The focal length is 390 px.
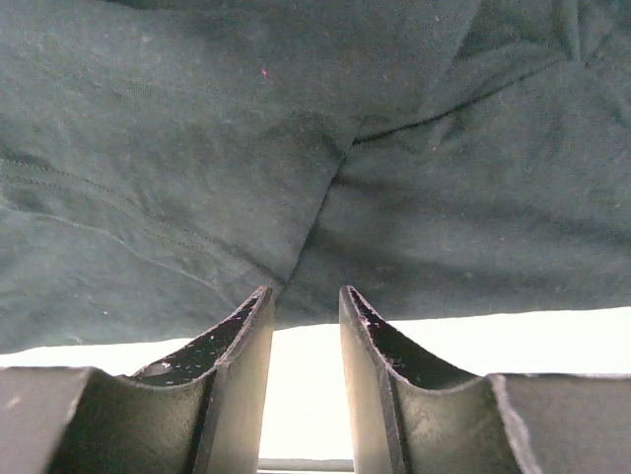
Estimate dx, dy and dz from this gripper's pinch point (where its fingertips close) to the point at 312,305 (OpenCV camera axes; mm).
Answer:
(2, 7, 11)

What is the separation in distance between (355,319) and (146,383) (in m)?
0.059

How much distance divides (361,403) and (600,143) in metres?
0.094

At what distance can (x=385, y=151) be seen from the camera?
0.128 meters

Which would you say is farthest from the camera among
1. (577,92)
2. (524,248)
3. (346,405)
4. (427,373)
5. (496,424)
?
(346,405)

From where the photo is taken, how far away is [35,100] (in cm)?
15.2

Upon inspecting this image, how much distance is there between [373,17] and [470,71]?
0.102 ft

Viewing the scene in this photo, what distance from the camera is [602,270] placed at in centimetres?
12.1

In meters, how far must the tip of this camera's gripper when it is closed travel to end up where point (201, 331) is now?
0.066

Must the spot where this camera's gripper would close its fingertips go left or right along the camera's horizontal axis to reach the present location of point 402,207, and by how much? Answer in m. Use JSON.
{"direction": "right", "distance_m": 0.034}

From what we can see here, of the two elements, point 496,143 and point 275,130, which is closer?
point 496,143

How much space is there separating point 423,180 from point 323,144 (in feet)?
0.117

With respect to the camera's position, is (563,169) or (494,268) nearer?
(563,169)

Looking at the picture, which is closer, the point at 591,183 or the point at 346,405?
the point at 591,183

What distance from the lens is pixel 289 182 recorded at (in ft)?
0.464

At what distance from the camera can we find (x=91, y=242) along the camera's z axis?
18.6cm

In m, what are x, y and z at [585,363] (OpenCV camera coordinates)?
(0.107, 0.049, 0.152)

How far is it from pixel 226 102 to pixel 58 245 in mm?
126

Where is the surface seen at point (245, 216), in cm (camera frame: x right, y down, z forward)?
(-2.8, -0.9, 15.4)

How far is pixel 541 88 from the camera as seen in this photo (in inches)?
4.03

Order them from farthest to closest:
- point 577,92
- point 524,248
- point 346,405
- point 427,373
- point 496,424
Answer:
point 346,405
point 524,248
point 577,92
point 427,373
point 496,424

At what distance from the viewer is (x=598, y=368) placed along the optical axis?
15.1 centimetres

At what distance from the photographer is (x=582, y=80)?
0.098m

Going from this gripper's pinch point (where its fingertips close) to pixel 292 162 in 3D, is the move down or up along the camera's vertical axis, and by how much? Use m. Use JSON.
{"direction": "up", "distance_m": 0.048}

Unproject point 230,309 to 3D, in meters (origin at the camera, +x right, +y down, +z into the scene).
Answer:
(-0.038, 0.031, 0.174)

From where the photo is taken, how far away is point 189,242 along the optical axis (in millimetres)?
166

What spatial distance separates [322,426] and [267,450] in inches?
2.01
